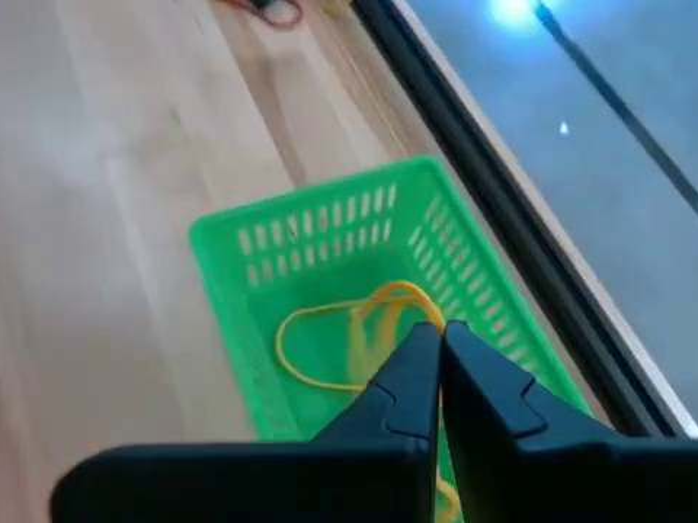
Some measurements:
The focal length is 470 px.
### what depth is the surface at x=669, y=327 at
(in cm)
About 124.7 cm

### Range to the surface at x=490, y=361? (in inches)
About 3.2 in

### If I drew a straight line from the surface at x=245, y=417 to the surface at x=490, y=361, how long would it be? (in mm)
About 158 mm

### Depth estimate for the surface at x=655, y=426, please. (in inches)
About 8.4 in

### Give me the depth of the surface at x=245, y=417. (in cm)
About 21.2 cm

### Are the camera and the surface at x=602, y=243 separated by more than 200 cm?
No

